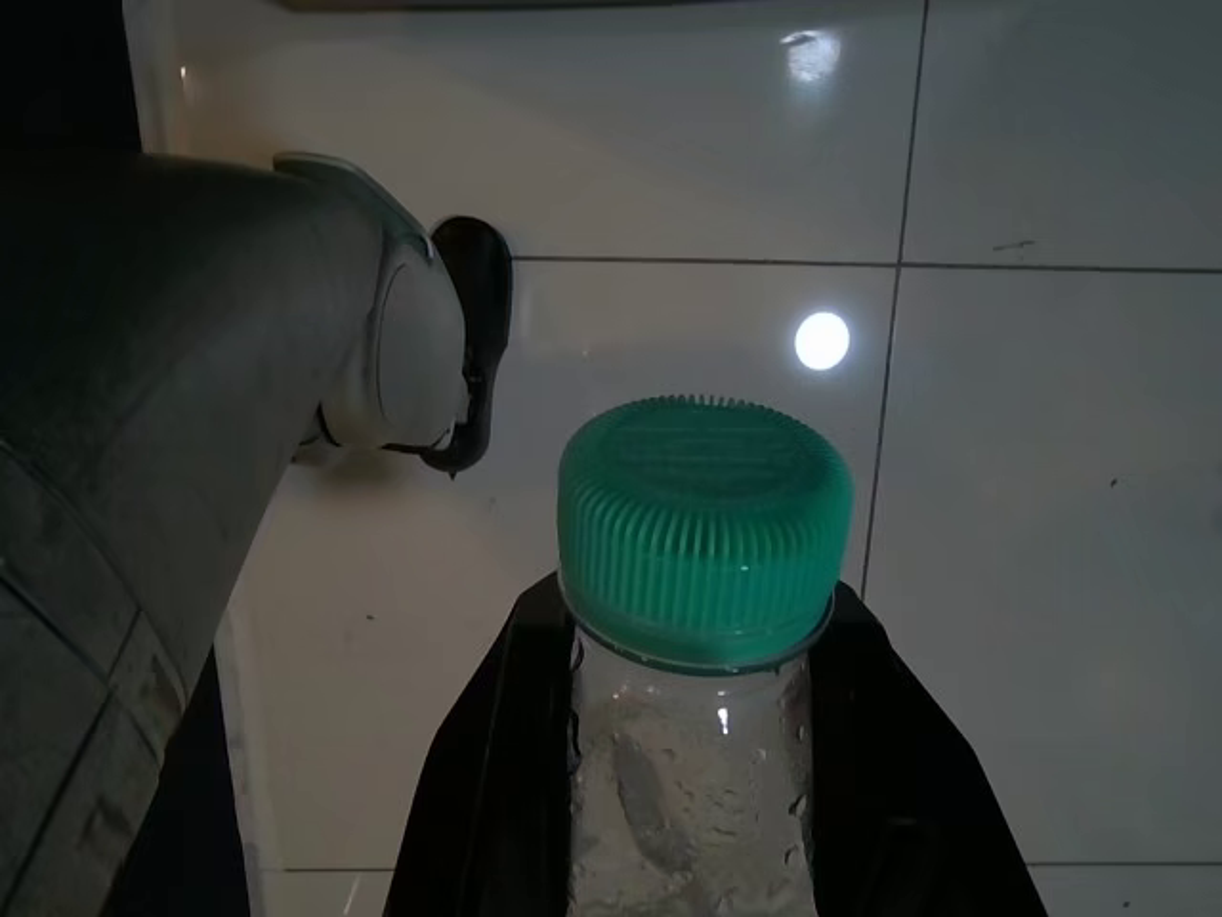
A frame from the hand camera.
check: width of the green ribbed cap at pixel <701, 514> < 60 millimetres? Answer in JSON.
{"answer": true}
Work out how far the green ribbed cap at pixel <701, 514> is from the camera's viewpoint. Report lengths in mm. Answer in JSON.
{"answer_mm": 66}
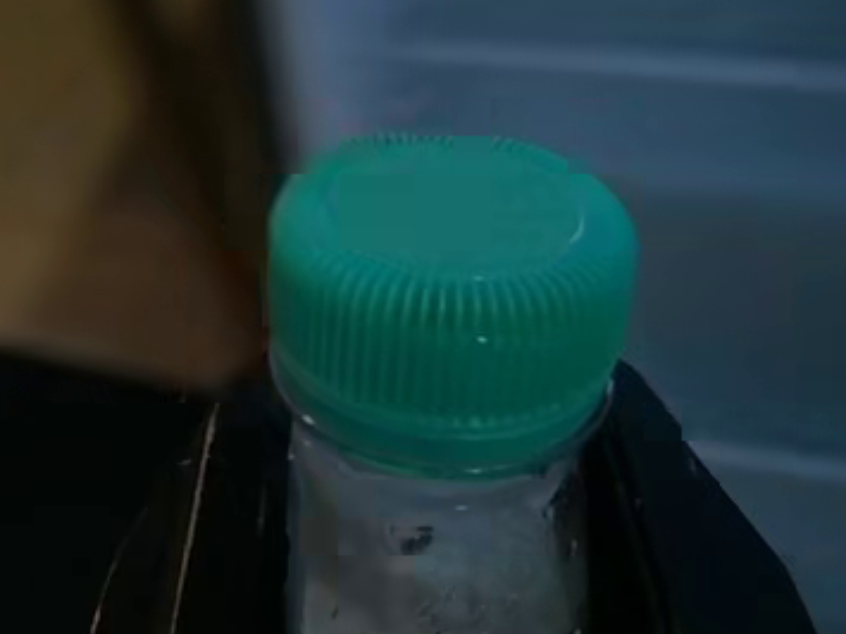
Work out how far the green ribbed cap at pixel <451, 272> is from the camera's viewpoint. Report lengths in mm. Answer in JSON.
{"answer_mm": 69}
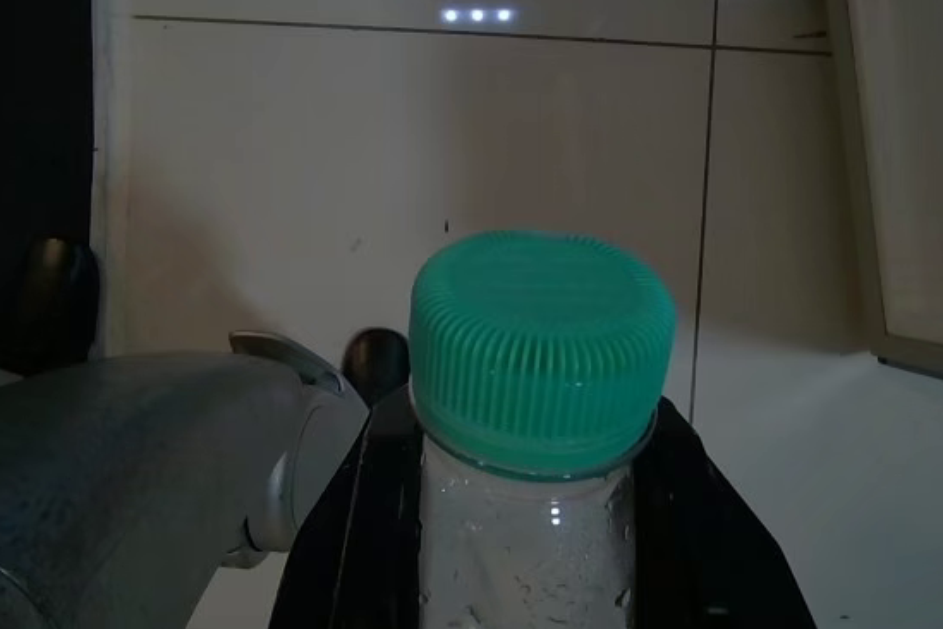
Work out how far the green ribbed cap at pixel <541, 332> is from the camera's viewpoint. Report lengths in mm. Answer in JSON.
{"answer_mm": 67}
